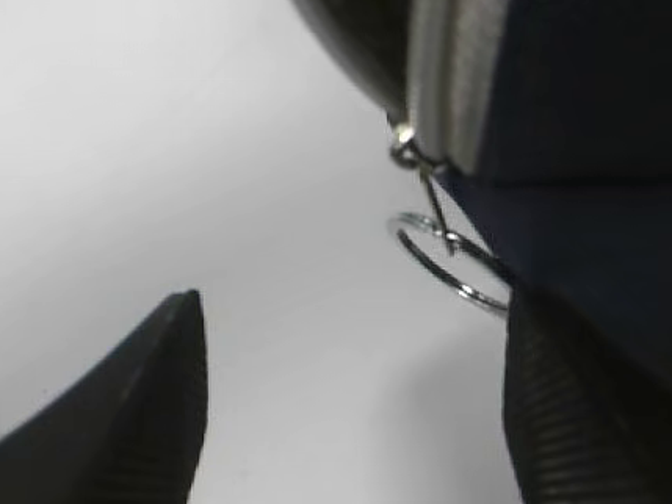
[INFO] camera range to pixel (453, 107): 8.2 cm
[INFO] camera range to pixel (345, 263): 21.9 cm
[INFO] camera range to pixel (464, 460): 18.9 cm
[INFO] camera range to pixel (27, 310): 24.5 cm
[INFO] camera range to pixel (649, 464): 7.4 cm
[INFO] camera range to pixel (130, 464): 8.6 cm
